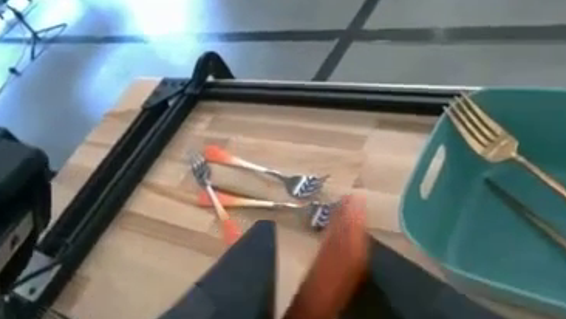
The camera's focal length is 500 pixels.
Estimate how far from the lens pixel (274, 72) is. Use a full sentence.
From where the picture was taken, pixel (274, 72) is about 225.8 cm away.
Is distance camera to the orange handle at (344, 234) smaller than 4 cm? Answer yes or no.
no
depth from camera for pixel (337, 157)
Use a full sentence.
Pixel (337, 157) sits 52.5 cm from the camera.
Give me the depth of pixel (53, 89). Use a full sentence.
Relative to the camera, pixel (53, 89) sits at a depth of 321.9 cm.
How far into the scene is pixel (362, 98), counting from the camera? Use a full sentence.
Pixel (362, 98) lies at roughly 54.8 cm from the camera.
